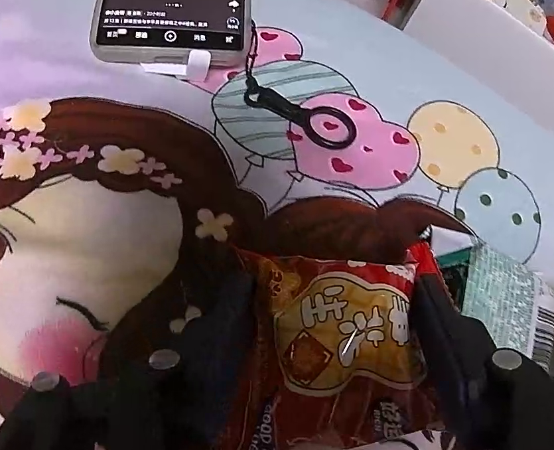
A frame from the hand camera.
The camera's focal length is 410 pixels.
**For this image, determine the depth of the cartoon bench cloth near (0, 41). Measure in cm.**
15.2

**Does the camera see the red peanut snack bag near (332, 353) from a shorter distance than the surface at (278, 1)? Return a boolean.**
True

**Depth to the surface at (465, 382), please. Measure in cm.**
7.4

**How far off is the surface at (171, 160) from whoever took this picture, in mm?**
155

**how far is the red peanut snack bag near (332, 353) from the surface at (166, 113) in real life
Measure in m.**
0.118

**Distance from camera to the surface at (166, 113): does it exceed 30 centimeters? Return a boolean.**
False

